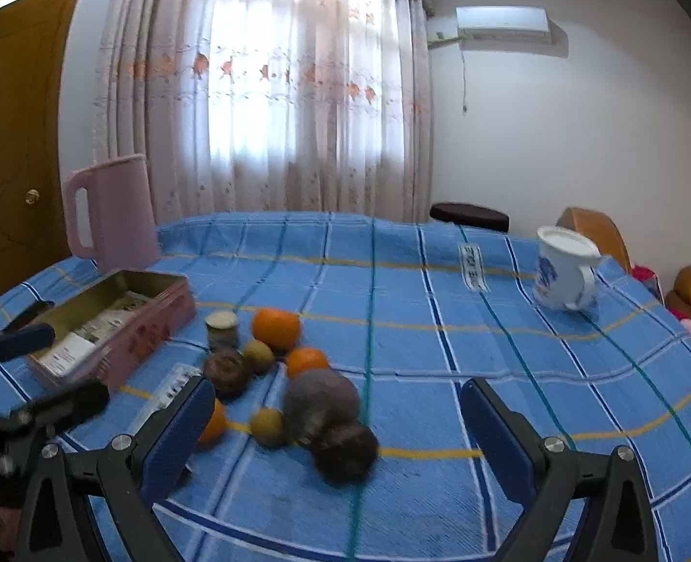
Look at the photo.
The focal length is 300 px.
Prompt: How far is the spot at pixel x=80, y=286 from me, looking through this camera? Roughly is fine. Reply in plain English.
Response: Around 0.38 m.

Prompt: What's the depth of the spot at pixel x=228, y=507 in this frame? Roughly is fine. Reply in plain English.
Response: Its depth is about 0.12 m.

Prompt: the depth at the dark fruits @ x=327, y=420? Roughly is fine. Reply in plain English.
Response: 0.16 m from the camera.

